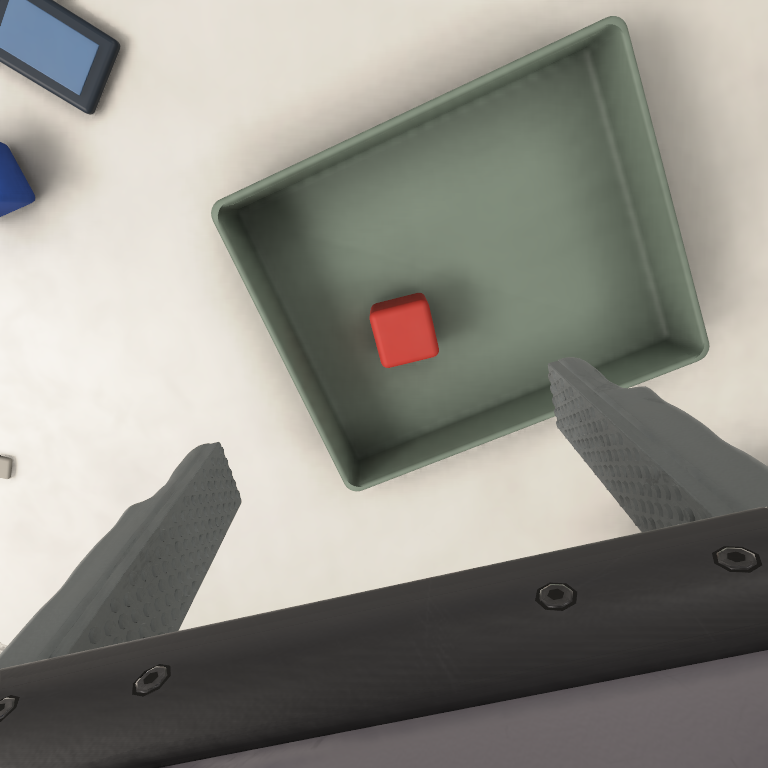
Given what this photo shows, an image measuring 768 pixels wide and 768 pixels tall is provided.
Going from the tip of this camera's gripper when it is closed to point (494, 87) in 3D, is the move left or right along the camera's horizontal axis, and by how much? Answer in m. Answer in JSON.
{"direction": "right", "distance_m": 0.057}

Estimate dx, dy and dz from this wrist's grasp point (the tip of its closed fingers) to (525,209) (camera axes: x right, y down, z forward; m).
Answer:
(0.080, -0.118, 0.133)

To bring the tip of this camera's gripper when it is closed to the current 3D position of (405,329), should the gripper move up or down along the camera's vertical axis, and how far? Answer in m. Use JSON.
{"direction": "up", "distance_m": 0.047}

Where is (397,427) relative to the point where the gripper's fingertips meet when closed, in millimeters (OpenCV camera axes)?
(7, 11, 174)

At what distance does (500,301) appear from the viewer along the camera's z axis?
0.334 m

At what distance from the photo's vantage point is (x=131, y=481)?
1.235ft

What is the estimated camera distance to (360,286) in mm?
331

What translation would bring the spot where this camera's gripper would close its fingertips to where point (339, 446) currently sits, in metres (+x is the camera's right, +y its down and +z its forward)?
(-0.029, 0.021, 0.150)

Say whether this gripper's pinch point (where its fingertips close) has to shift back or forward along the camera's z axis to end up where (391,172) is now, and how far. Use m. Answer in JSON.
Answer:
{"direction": "forward", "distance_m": 0.127}

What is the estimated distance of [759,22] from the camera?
29.4 centimetres

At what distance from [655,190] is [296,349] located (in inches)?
8.38

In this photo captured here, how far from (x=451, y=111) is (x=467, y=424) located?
18.1cm

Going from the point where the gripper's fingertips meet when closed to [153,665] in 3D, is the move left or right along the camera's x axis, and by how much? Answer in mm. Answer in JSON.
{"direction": "left", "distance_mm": 31}

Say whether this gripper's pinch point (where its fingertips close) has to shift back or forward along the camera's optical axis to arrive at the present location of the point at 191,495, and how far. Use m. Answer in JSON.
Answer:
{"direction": "back", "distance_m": 0.029}

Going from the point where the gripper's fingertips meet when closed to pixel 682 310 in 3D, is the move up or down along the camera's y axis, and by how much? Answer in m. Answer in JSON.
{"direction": "up", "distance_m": 0.058}

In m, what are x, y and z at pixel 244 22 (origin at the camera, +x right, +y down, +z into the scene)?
(-0.075, -0.194, 0.295)

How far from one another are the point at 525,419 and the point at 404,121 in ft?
0.565

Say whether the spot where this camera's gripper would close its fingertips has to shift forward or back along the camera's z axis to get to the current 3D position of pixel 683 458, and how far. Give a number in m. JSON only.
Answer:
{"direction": "back", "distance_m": 0.081}

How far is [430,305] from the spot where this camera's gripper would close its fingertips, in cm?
16.6

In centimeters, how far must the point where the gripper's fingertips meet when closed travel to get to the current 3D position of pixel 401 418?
17.2
